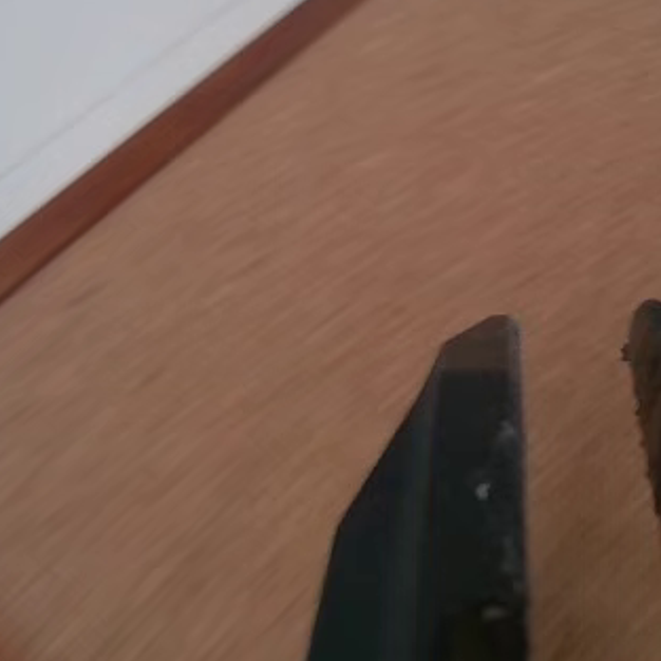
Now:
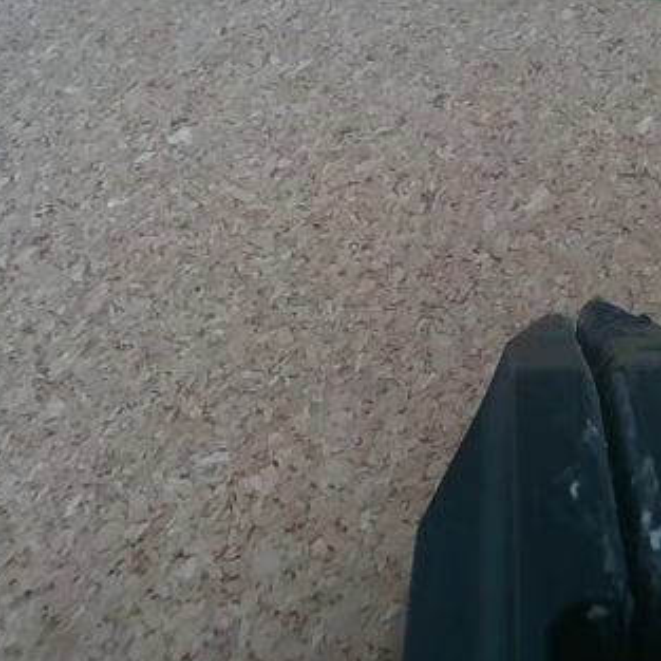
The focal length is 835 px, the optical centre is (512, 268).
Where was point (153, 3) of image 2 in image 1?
out of view
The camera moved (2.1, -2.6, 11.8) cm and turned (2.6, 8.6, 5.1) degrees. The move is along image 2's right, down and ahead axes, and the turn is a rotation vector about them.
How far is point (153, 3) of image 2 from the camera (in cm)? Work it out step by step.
In image 1: out of view, so can't triangulate
Depth by eye ~ 16.8 cm
